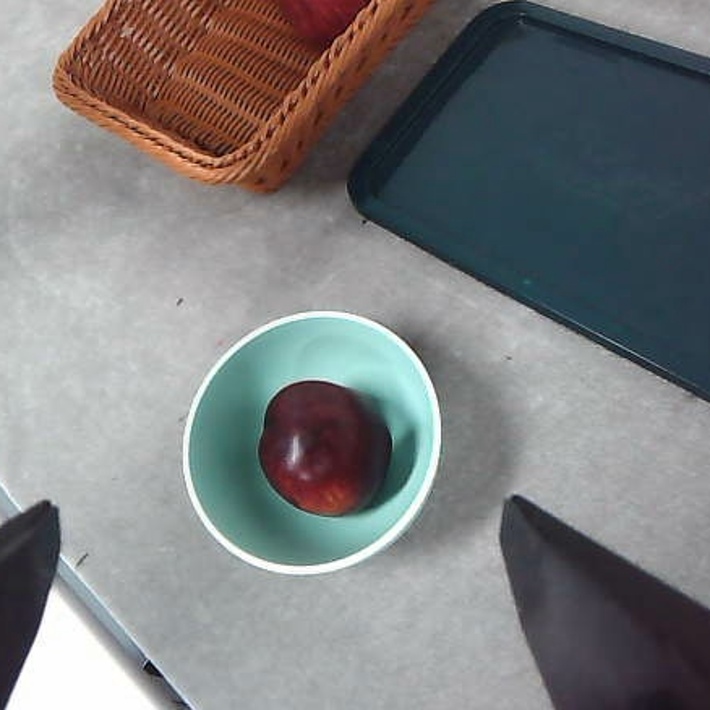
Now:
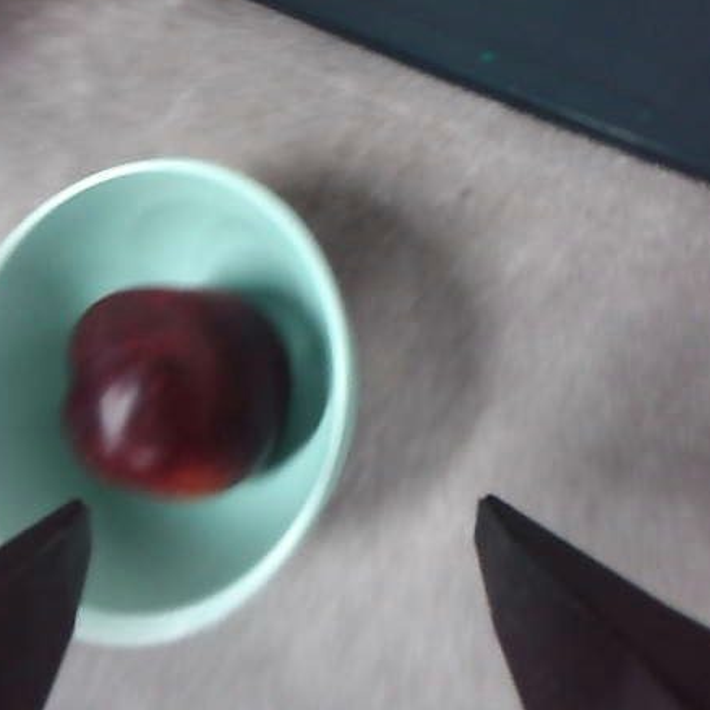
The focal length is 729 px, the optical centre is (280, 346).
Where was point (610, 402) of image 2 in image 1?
[588, 490]
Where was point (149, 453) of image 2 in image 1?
[314, 472]
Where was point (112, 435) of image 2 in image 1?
[293, 459]
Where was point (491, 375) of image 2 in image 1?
[517, 467]
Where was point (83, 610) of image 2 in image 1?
[263, 562]
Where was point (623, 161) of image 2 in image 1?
[605, 352]
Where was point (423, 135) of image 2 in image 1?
[485, 320]
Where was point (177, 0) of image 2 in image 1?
[332, 218]
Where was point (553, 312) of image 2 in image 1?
[557, 433]
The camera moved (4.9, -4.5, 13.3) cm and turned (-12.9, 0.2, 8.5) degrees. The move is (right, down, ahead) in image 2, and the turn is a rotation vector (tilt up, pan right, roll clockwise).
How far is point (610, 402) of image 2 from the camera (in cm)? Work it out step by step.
Match in image 1: (588, 490)
Lens distortion: small
Corrected for the turn = (588, 490) rotated by (12.9, -0.2, -8.5) degrees = (587, 278)
Parallax in y = 278 - 402 = -124 px
Pixels from centre = 278 - 346 = -68 px
Depth = (focal length * move down - pixels from centre * move ahead) / parallax = (729 * (-4.5) - (-68) * 13.3) / (-124) = (-3280.5 - (-904.4)) / (-124) = -2376.1 / (-124) = 19.2 cm
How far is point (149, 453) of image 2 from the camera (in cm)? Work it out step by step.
Match in image 1: (314, 472)
Lens distortion: small
Corrected for the turn = (314, 472) rotated by (12.9, -0.2, -8.5) degrees = (317, 301)
Parallax in x = 317 - 149 = 168 px
Pixels from centre = 317 - 280 = 37 px
Depth = (focal length * move right - pixels from centre * move ahead) / parallax = (729 * 4.9 - 37 * 13.3) / 168 = (3572.1 - 492.1) / 168 = 3080 / 168 = 18.3 cm
